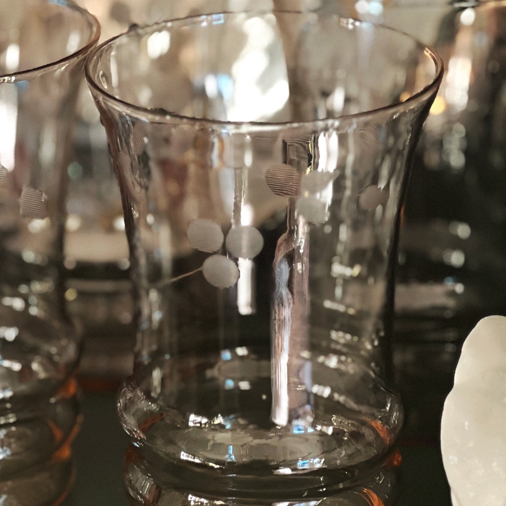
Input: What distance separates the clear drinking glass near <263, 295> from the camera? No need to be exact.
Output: Its depth is about 43 centimetres.
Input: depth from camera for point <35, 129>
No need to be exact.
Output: About 46 centimetres from the camera.
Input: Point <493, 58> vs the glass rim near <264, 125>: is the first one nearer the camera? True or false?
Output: false
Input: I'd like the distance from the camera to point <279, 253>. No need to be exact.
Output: That's 42 centimetres.
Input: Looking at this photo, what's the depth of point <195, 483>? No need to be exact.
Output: 43 centimetres, roughly.
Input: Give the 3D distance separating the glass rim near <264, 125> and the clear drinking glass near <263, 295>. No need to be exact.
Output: Estimated: 4 centimetres.
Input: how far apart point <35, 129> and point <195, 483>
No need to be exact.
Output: It comes to 9 centimetres.
